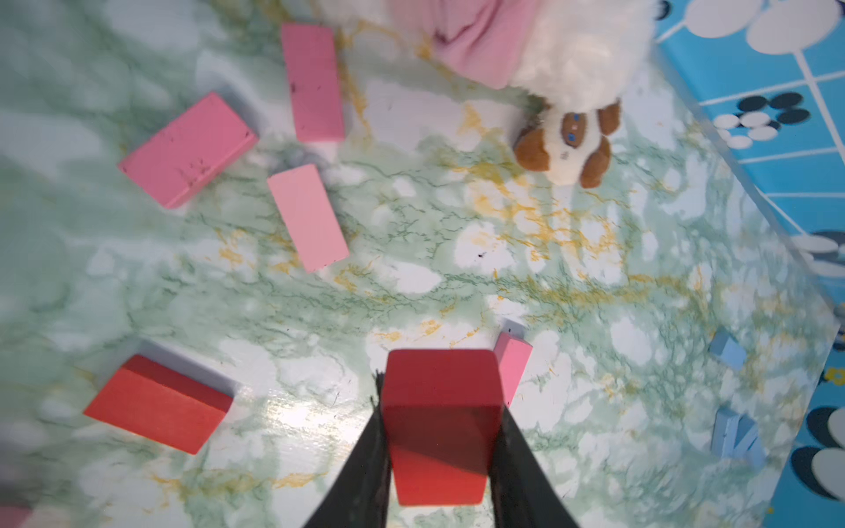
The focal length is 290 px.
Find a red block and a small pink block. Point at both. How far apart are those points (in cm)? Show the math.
Red block: at (151, 400), depth ≈ 16.6 cm
Small pink block: at (297, 189), depth ≈ 18.0 cm
Gap across the image ≈ 13.7 cm
Depth gap = 18.0 - 16.6 = 1.4 cm
Total distance = √(gap across the image² + depth gap²) = √(13.7² + 1.4²) = 13.8 cm
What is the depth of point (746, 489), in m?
0.51
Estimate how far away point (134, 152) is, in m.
0.15
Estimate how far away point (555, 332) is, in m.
0.30
